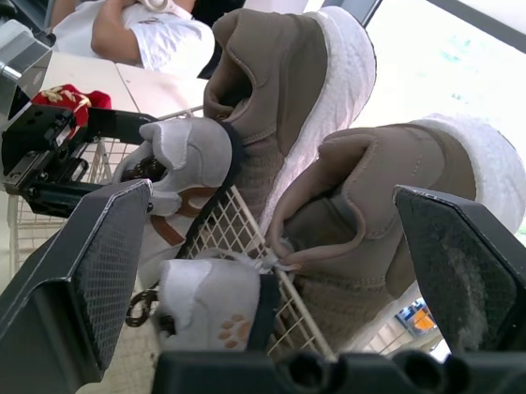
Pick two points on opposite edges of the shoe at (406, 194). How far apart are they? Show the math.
Physical span ≈ 13.0 cm
Edges: (295, 280), (492, 129)
Span in the image = sqrt((492 - 295)^2 + (280 - 129)^2) = 248 px
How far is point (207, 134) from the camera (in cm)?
24.1
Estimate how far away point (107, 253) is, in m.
0.073
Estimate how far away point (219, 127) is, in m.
0.247
